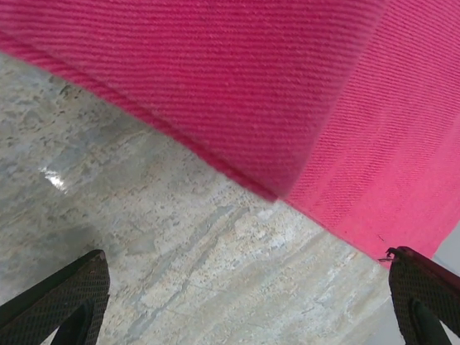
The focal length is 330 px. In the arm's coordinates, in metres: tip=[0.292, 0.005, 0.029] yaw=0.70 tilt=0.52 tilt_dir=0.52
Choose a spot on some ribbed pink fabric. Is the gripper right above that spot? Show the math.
Ribbed pink fabric: at (202, 45)
Going straight down, the gripper lands at: (211, 211)
Error right in the picture ≈ -0.001 m
Error up in the picture ≈ 0.060 m
Picture right, in the arm's axes = (cos(yaw), sin(yaw)) = (cos(0.70), sin(0.70)) = (0.765, 0.644)
Picture up, in the arm's axes = (-sin(yaw), cos(yaw)) = (-0.644, 0.765)
Move = error right · picture right + error up · picture up = -0.001 · (0.765, 0.644) + 0.060 · (-0.644, 0.765) = (-0.039, 0.045) m
New position = tip + move = (0.292, 0.005) + (-0.039, 0.045) = (0.253, 0.050) m
Distance to move = √((-0.039)² + 0.045²) = 0.060 m
Lined up (within 0.02 m)? 0.060 ≥ 0.02, so no
